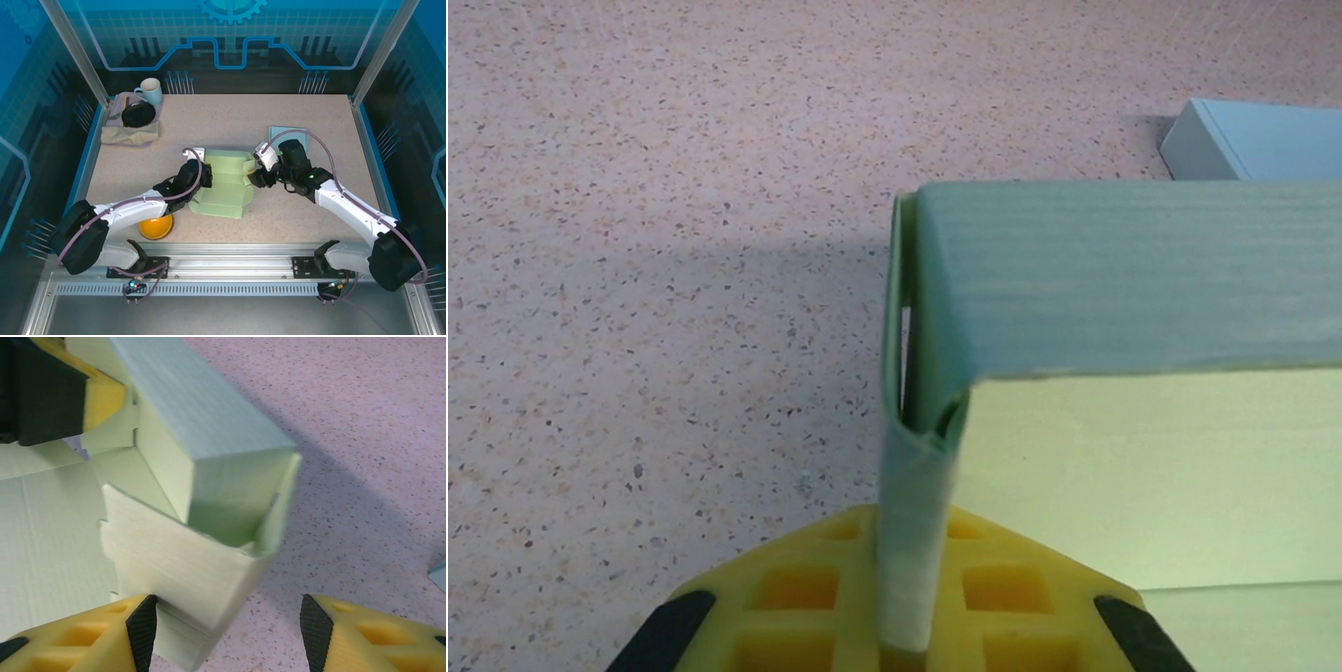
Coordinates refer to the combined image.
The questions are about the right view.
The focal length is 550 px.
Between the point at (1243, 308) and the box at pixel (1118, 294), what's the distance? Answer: About 1.4 cm
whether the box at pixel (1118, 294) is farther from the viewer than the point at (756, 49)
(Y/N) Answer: N
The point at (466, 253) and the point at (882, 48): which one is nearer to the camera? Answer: The point at (466, 253)
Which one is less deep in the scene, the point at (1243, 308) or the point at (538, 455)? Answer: The point at (1243, 308)
